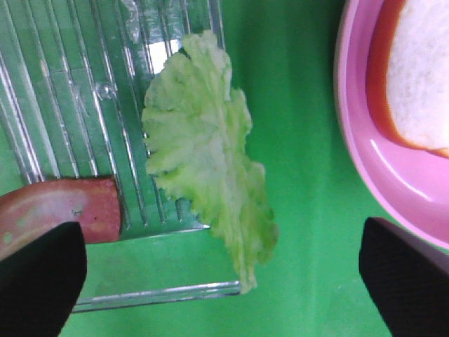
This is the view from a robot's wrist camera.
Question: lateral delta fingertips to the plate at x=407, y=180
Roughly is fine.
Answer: 105 mm right

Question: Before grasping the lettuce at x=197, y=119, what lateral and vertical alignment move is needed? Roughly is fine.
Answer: 12 mm left, 27 mm up

